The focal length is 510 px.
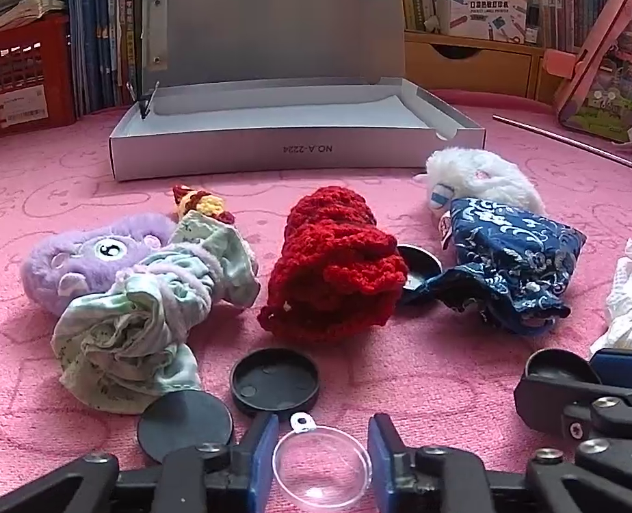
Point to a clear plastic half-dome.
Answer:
[321,470]

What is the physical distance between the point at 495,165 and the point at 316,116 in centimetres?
28.1

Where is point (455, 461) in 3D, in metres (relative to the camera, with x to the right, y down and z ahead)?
(0.028, 0.041, 0.095)

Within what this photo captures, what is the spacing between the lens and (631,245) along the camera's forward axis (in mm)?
240

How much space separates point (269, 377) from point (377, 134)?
9.80 inches

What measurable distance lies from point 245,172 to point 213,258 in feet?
0.616

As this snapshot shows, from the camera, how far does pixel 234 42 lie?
0.572 m

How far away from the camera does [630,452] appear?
8.8 cm

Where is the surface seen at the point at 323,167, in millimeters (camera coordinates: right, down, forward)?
(5, -69, 393)

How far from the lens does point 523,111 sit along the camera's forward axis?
63.8 centimetres

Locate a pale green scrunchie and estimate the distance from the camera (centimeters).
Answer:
(149,314), 16.1 centimeters

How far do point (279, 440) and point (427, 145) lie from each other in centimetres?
29.6

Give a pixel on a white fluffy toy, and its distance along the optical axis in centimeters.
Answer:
[484, 178], 28.9 centimeters

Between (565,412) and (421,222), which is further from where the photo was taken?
(421,222)

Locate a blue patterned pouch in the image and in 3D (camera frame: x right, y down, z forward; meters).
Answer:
(505,267), at (0.085, 0.004, 0.221)

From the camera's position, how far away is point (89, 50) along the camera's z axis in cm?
55.6

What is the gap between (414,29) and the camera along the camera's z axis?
679mm

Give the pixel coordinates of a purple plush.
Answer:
(87, 260)

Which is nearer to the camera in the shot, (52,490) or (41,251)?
(52,490)

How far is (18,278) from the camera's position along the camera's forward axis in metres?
0.256

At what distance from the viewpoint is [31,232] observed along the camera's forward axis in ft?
0.995

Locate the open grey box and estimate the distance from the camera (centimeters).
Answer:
(286, 154), 38.3 centimeters
